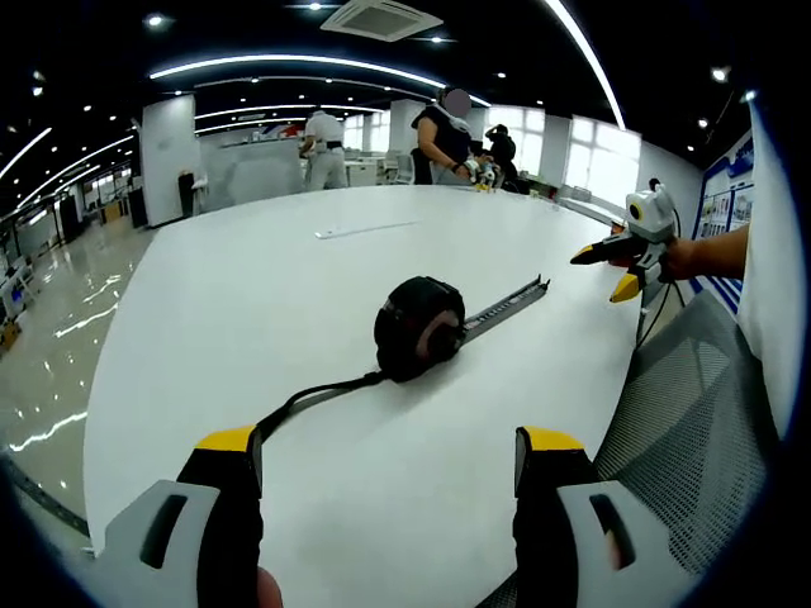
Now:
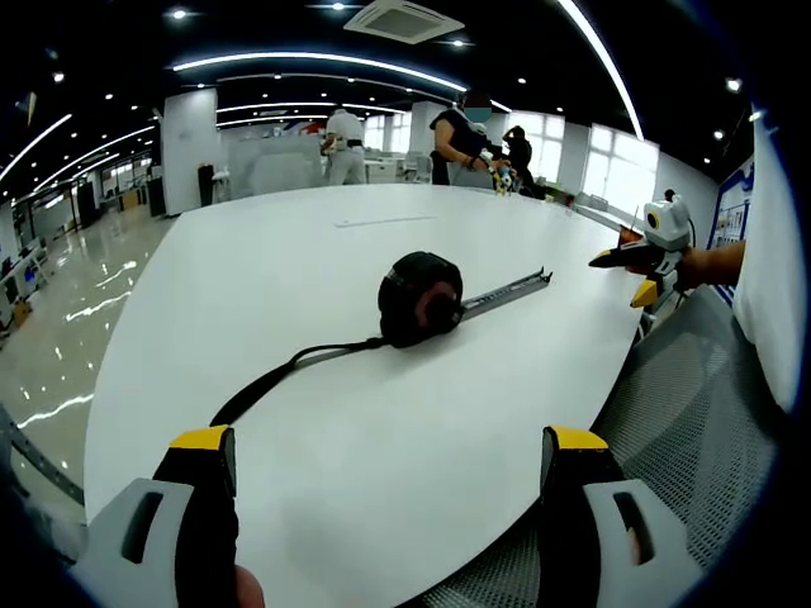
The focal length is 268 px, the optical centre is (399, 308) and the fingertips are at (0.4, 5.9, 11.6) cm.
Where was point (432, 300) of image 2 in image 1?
[434, 331]
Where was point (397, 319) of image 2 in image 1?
[396, 355]
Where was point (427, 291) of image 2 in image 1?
[430, 324]
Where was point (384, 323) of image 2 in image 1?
[381, 356]
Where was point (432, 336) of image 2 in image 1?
[434, 365]
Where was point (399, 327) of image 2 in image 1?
[400, 362]
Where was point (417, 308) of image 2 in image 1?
[419, 343]
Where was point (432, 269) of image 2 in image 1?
[434, 299]
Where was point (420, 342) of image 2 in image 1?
[421, 374]
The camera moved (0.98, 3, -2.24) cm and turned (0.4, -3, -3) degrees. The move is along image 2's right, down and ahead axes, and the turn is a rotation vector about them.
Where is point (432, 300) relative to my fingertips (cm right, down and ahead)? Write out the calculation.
In image 1: (434, 331)
Lens distortion: small
Without the rotation = (434, 331) rotated by (-0.4, 3, 3) degrees = (447, 335)
Parallax in y = 335 − 300 = 35 px
Pixels from centre = 335 − 308 = 27 px
Depth = (focal length × move down − pixels from centre × move ahead) ÷ parallax = (268 × 3 − 27 × (-2.24)) ÷ 35 = (804 − (-60.48)) ÷ 35 = 864.48 ÷ 35 = 24.7 cm
Right of the camera = (x − centre x) × depth ÷ focal length = (432 − 399) × 24.7 ÷ 268 = 3.0 cm
Down from the camera = (y − centre y) × depth ÷ focal length = (300 − 308) × 24.7 ÷ 268 = -0.7 cm
From the fingertips = (right, down, depth) − fingertips = (3.0, -0.7, 24.7) − (0.4, 5.9, 11.6) = (2.6, -6.6, 13.1) cm
If I closed now, would that point be between the fingertips? no
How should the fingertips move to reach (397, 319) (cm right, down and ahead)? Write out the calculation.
In image 1: (396, 355)
Lens distortion: small
Without the rotation = (396, 355) rotated by (-0.4, 3, 3) degrees = (408, 357)
Parallax in y = 357 − 319 = 38 px
Pixels from centre = 357 − 308 = 49 px
Depth = (focal length × move down − pixels from centre × move ahead) ÷ parallax = (268 × 3 − 49 × (-2.24)) ÷ 38 = (804 − (-109.76)) ÷ 38 = 913.76 ÷ 38 = 24.0 cm
Right of the camera = (x − centre x) × depth ÷ focal length = (397 − 399) × 24.0 ÷ 268 = -0.2 cm
Down from the camera = (y − centre y) × depth ÷ focal length = (319 − 308) × 24.0 ÷ 268 = 1.0 cm
From the fingertips = (right, down, depth) − fingertips = (-0.2, 1.0, 24.0) − (0.4, 5.9, 11.6) = (-0.6, -4.9, 12.4) cm
If I closed now, would that point be between the fingertips? no
